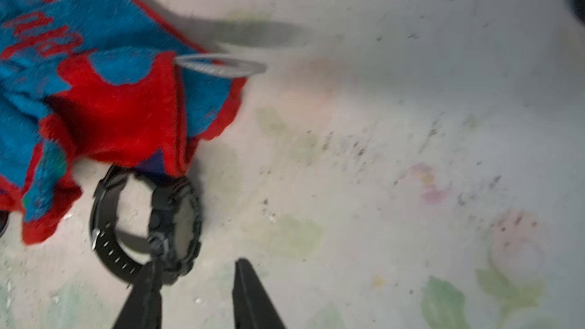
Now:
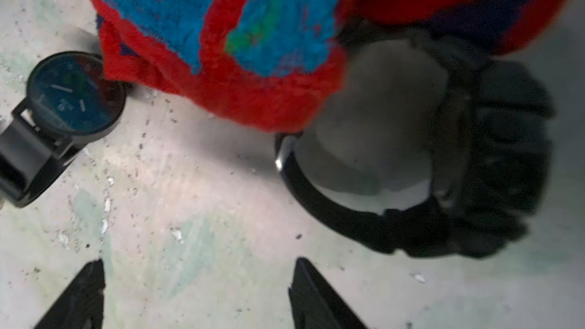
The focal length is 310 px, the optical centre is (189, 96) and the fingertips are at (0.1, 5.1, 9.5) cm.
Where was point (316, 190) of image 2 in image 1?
[125, 255]
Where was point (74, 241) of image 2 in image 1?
out of view
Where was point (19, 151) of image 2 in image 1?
out of view
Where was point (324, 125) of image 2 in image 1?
[129, 215]
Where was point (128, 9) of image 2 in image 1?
out of view
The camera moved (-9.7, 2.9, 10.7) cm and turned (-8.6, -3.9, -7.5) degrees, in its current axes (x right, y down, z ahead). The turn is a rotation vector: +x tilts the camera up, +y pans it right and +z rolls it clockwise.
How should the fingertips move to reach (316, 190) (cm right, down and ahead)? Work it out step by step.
Same point in image 1: (125, 255)
Lens distortion: small
Without the rotation = (125, 255) rotated by (8.6, 3.9, 7.5) degrees = (134, 191)
Disparity in x = 134 - 316 = -182 px
Pixels from centre = 134 - 189 = -55 px
Depth = (focal length × move right - pixels from centre × move ahead) / disparity = (310 × (-9.7) - (-55) × 10.7) / (-182) = (-3007 - (-588.5)) / (-182) = -2418.5 / (-182) = 13.3 cm
Right of the camera ≈ 5.4 cm
Down from the camera ≈ 3.7 cm
Offset = (right, down, depth) - fingertips = (5.4, 3.7, 13.3) - (0.1, 5.1, 9.5) = (5.3, -1.4, 3.8) cm
Would closing now pinch that exact spot? no
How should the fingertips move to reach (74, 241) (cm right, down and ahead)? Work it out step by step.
Same point in image 1: out of view, so can't triangulate
Depth by eye ≈ 17.5 cm
Right of the camera ≈ -6.5 cm
Down from the camera ≈ 7.7 cm
Offset = (right, down, depth) - fingertips = (-6.5, 7.7, 17.5) - (0.1, 5.1, 9.5) = (-6.6, 2.6, 8.0) cm
Would closing now pinch that exact spot? no
